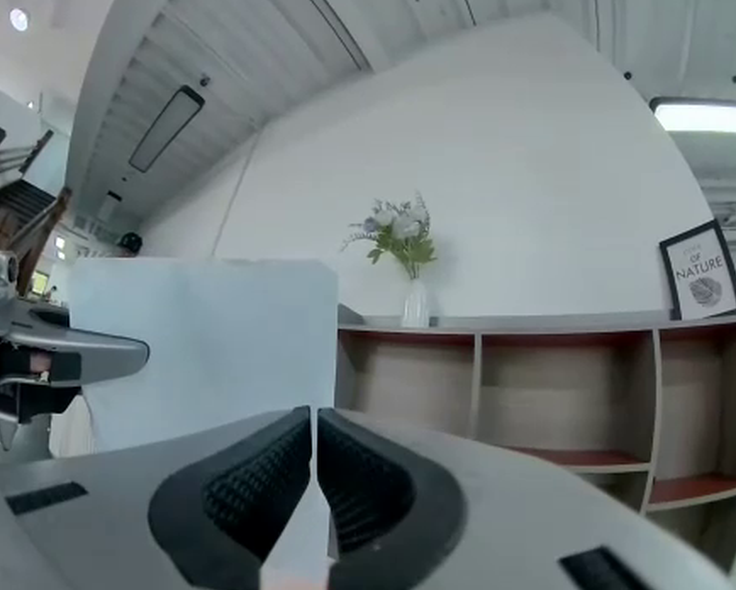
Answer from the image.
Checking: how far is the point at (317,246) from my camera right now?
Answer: Around 95.0 centimetres.
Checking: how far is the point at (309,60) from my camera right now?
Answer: Around 131.4 centimetres.
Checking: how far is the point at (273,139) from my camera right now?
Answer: Around 151.3 centimetres.
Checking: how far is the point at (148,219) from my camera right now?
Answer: Around 277.5 centimetres.
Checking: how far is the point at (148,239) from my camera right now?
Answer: Around 235.3 centimetres.
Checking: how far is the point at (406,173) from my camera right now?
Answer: Around 87.8 centimetres.
